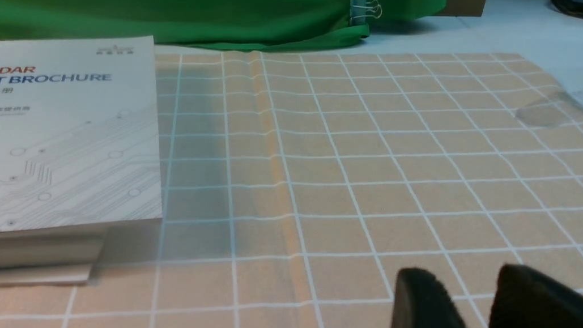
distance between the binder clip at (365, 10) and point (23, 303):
0.467 m
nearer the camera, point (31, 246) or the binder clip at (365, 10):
point (31, 246)
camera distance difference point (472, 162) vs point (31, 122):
0.065 m
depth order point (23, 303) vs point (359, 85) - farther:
point (359, 85)
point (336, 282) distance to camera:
0.301 m
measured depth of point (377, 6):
0.613 m
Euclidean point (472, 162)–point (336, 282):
0.175 m
